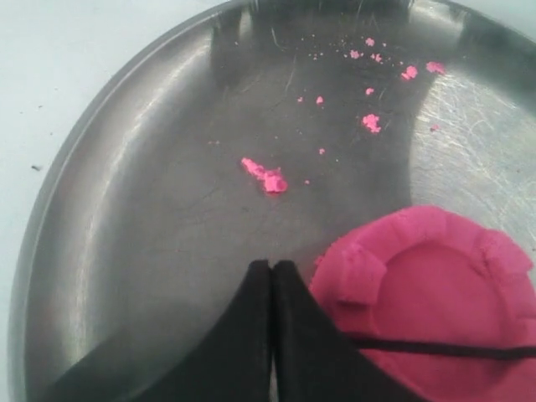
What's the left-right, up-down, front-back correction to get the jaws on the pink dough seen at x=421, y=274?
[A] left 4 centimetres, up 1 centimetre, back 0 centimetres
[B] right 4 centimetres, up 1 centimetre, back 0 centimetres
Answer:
[B]
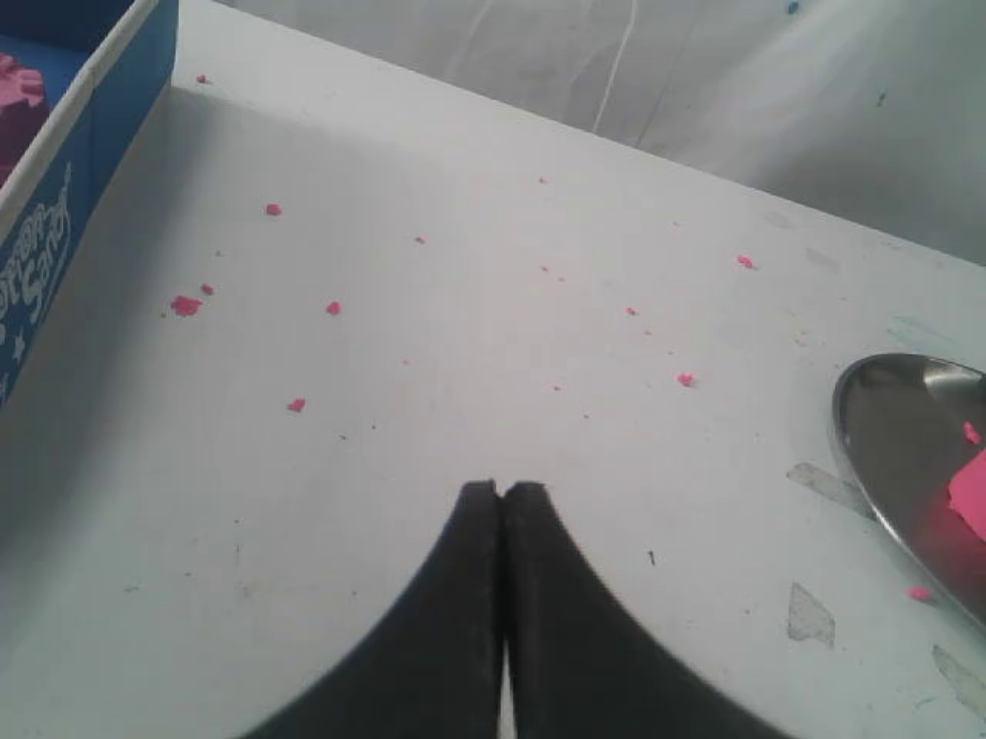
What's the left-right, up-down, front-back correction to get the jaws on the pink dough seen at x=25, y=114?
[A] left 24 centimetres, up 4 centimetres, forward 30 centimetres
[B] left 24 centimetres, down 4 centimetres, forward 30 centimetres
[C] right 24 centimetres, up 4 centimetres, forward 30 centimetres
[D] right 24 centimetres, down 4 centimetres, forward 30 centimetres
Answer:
[A]
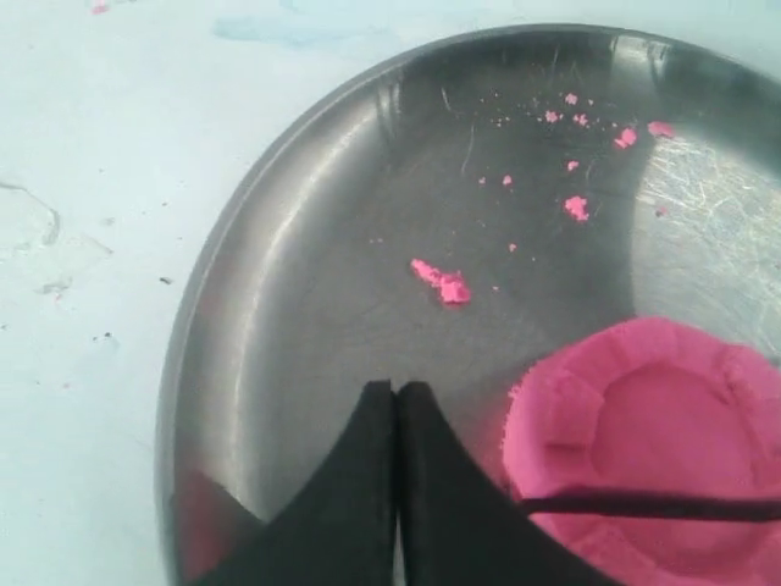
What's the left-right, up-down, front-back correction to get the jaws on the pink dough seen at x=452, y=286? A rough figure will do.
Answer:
Right 2 centimetres, up 0 centimetres, forward 6 centimetres.
